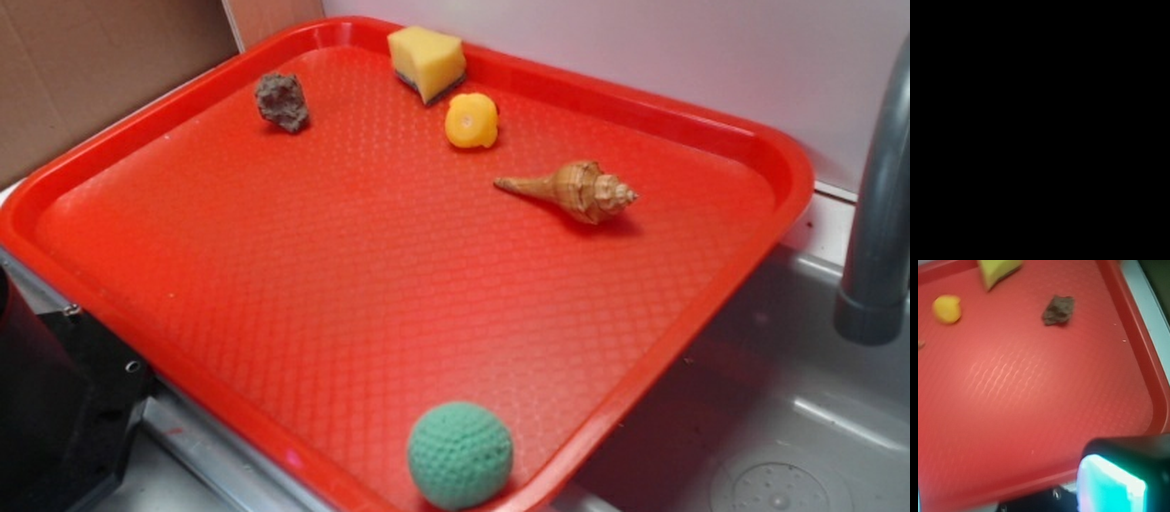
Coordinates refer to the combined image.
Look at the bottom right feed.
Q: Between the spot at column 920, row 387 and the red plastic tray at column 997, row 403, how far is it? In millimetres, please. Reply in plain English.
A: From the red plastic tray at column 997, row 403 to the spot at column 920, row 387 it is 99 millimetres.
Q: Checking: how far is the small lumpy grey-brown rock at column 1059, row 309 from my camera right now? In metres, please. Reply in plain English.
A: The distance from the camera to the small lumpy grey-brown rock at column 1059, row 309 is 0.260 metres.
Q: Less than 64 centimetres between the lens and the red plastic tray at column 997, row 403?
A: yes
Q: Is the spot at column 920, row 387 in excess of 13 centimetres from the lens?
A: yes
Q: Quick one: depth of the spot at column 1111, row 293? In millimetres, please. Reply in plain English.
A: The camera sees the spot at column 1111, row 293 at a depth of 300 millimetres.
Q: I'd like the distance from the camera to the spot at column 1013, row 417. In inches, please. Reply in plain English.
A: The range from the camera to the spot at column 1013, row 417 is 10.4 inches.
